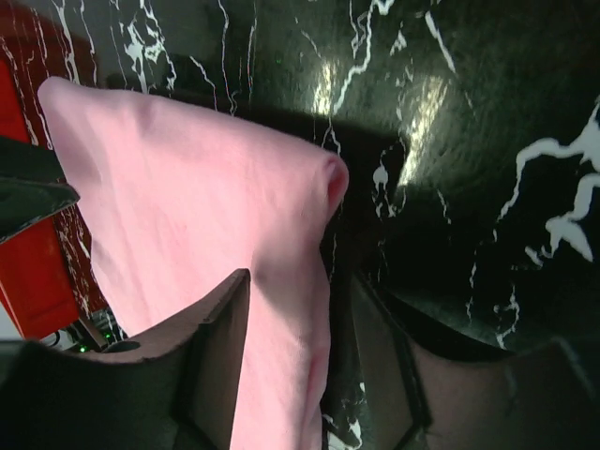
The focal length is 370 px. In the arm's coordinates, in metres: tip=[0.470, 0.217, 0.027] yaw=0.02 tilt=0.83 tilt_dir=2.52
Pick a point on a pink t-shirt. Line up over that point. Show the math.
Pink t-shirt: pixel (187, 206)
Going straight down, the gripper lands at: (299, 276)
Error right in the image ≈ -0.061 m
Error up in the image ≈ 0.019 m
Image right, in the arm's axes = (cos(yaw), sin(yaw)) = (cos(0.02), sin(0.02)) = (1.000, 0.020)
Image up, in the arm's axes = (-sin(yaw), cos(yaw)) = (-0.020, 1.000)
Move = error right · image right + error up · image up = -0.061 · (1.000, 0.020) + 0.019 · (-0.020, 1.000) = (-0.061, 0.018) m
Target = tip + move = (0.470, 0.217) + (-0.061, 0.018) = (0.409, 0.235) m
Distance to move = √((-0.061)² + 0.018²) = 0.064 m
Already lined up (within 0.02 m)? 0.064 ≥ 0.02, so no
